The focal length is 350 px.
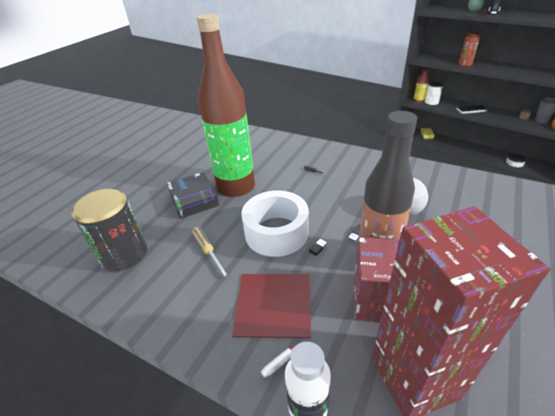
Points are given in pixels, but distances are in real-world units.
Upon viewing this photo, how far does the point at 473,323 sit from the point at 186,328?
34.1 cm

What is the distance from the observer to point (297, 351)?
317 mm

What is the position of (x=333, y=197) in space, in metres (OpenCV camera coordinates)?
(0.103, -0.019, 0.648)

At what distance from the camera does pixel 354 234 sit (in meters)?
0.56

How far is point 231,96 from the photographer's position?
0.55m

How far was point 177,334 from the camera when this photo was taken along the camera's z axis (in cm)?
45.4

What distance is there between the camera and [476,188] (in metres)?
0.64

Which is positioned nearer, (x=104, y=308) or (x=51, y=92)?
(x=104, y=308)

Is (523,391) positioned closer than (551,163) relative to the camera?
Yes

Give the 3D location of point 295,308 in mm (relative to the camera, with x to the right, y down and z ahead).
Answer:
(24, 135, 470)

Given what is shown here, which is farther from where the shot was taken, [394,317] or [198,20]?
[198,20]

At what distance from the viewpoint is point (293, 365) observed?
308 mm

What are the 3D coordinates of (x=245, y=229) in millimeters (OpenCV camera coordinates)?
(-50, 33, 549)

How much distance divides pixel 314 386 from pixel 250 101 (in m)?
2.73

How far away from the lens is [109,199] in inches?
19.77

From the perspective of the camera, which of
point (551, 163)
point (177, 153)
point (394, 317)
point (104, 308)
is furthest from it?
point (551, 163)

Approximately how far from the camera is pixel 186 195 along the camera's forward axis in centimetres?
63.6

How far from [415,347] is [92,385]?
1.22 meters

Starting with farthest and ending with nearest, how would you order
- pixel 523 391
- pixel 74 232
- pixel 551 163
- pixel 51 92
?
pixel 551 163 → pixel 51 92 → pixel 74 232 → pixel 523 391

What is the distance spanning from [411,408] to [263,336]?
0.596 feet

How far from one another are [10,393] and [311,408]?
130.1 centimetres

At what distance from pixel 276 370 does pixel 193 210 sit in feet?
1.06

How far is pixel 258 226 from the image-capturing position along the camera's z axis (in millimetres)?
531
